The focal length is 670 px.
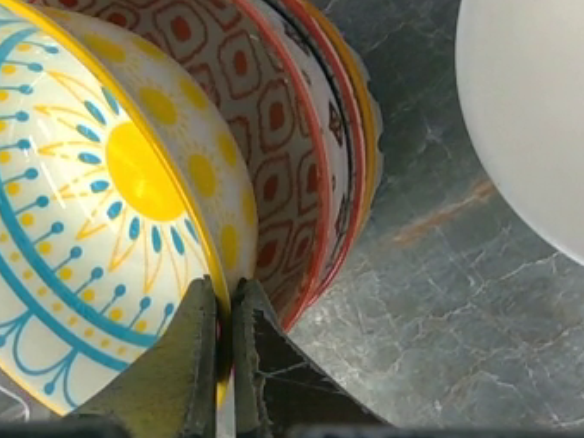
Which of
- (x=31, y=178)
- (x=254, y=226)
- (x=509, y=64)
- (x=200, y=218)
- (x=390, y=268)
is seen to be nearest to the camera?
(x=200, y=218)

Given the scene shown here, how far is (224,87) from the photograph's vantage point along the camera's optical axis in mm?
167

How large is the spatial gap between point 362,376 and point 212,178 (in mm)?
151

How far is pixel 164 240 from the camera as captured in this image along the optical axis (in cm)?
19.9

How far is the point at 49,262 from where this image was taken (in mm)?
206

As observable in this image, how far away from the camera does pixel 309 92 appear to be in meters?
0.154

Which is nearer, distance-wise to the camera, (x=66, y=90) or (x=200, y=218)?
(x=200, y=218)

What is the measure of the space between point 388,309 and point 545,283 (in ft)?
0.180

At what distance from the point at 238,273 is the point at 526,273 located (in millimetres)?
132

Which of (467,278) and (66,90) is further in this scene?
(467,278)

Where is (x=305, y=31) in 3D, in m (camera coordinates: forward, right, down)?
(0.163, 0.003, -0.045)

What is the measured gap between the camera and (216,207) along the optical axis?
0.133 metres

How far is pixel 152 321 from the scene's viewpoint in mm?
198

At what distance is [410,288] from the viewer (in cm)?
25.0

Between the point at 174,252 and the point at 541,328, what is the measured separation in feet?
0.422

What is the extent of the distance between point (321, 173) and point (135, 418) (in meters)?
0.091

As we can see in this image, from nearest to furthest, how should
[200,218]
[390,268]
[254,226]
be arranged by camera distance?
1. [200,218]
2. [254,226]
3. [390,268]

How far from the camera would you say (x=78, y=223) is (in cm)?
20.5

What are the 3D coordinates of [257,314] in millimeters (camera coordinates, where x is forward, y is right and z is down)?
(119, -6, 17)

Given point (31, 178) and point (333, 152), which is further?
point (31, 178)

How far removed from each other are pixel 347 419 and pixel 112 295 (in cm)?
14.0

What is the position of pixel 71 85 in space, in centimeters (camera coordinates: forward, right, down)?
(18.3, -6.1, -3.7)

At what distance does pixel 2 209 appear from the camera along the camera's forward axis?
7.90 inches
